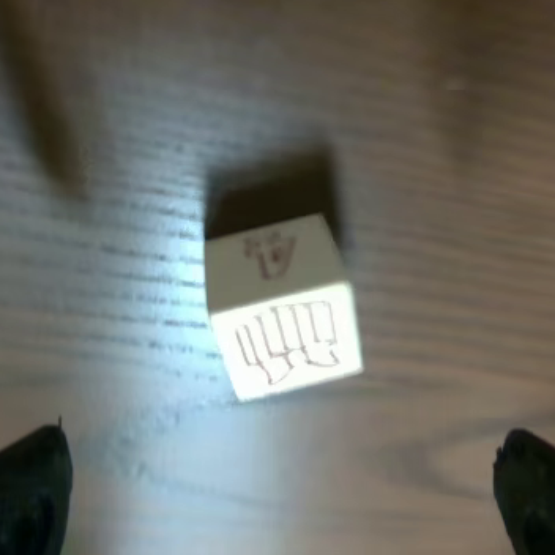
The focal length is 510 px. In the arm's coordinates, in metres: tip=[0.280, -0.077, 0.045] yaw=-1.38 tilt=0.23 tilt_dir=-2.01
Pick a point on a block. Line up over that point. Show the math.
Block: pixel (278, 287)
Where the gripper would land: (258, 354)
Gap right in the image ≈ 0.005 m
Gap up in the image ≈ 0.016 m
Image right, in the arm's axes = (cos(yaw), sin(yaw)) = (cos(-1.38), sin(-1.38)) = (0.190, -0.982)
Image up, in the arm's axes = (-sin(yaw), cos(yaw)) = (0.982, 0.190)
Move = gap right × image right + gap up × image up = 0.005 × (0.190, -0.982) + 0.016 × (0.982, 0.190) = (0.017, -0.002) m
New position = tip + move = (0.280, -0.077) + (0.017, -0.002) = (0.297, -0.079) m
Distance to move = √(0.017² + (-0.002)²) = 0.017 m
Lined up before the move (within 0.02 m)? 0.017 < 0.02, so yes
